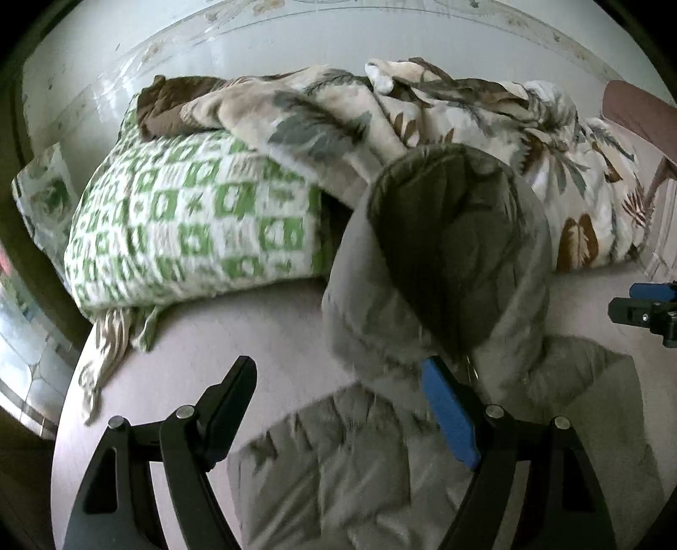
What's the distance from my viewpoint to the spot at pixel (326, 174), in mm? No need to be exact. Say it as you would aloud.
two hundred fifty-two millimetres
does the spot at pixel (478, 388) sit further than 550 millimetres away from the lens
no
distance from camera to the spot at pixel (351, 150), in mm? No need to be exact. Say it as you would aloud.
two hundred forty-six millimetres
